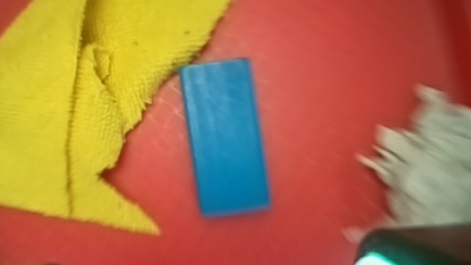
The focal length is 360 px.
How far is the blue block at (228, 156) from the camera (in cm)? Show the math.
Real size ≈ 6.2 cm
Endpoints: (214, 62), (237, 214)
Size in pixels = sqrt((237 - 214)^2 + (214 - 62)^2) = 154 px
Distance from the camera = focal length * real size / size in pixels = 360 * 6.2 / 154 = 14.5 cm
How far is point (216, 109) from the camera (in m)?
0.14
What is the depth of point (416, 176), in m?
0.14
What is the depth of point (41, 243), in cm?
15.6
